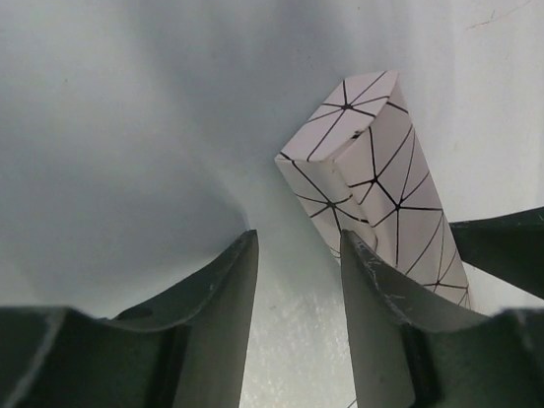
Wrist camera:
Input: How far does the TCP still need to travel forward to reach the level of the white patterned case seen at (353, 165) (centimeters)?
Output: 0.9 cm.
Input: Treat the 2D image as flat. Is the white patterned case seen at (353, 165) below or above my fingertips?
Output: Above.
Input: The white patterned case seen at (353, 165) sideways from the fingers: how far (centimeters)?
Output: Right: 2.0 cm.
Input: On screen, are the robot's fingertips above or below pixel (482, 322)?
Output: Above.
